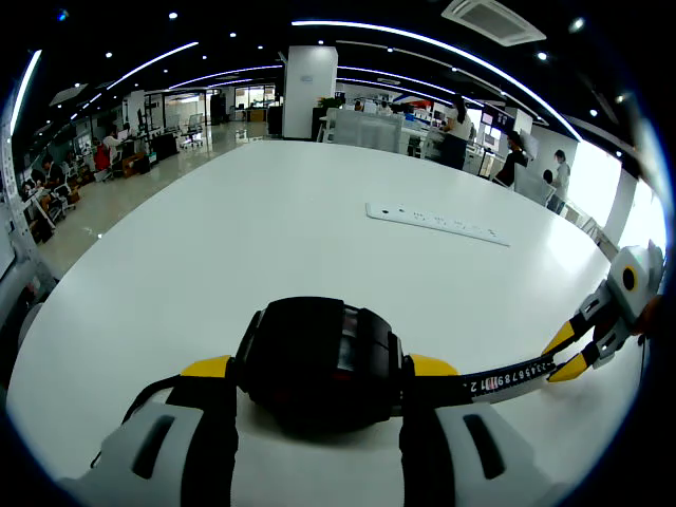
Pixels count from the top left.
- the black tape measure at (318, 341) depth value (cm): 8.7
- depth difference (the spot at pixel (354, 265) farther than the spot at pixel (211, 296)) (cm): 5.4
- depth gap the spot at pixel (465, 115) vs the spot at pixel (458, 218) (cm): 153.9
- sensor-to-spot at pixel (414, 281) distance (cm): 23.1
